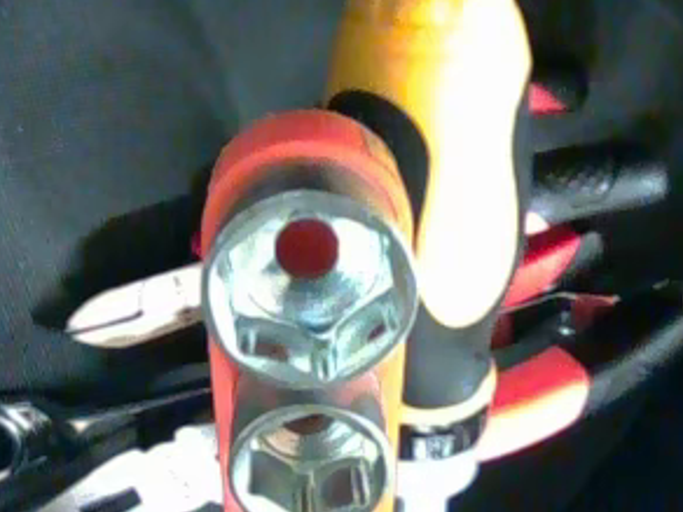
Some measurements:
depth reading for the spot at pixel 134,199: 14.7 centimetres
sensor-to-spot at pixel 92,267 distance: 15.0 centimetres
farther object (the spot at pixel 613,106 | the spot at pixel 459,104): The spot at pixel 613,106
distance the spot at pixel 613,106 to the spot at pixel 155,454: 11.9 centimetres
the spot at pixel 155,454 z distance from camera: 13.9 centimetres
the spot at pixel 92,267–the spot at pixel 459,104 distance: 8.7 centimetres
